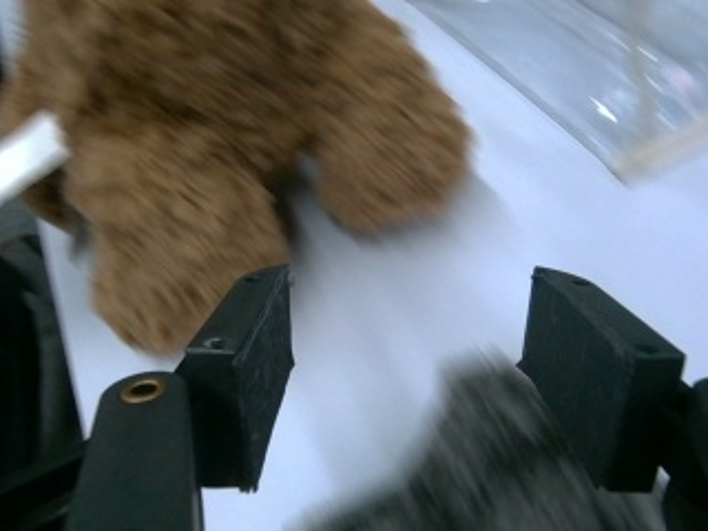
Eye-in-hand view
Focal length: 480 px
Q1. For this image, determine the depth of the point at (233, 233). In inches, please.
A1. roughly 7.7 inches

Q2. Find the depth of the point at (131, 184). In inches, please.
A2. roughly 7.5 inches

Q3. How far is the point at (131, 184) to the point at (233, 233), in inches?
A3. roughly 1.7 inches

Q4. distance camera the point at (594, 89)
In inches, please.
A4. roughly 11.9 inches

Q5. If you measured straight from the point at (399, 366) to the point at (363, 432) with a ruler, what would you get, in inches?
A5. roughly 1.3 inches

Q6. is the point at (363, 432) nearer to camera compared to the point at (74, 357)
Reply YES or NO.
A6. YES

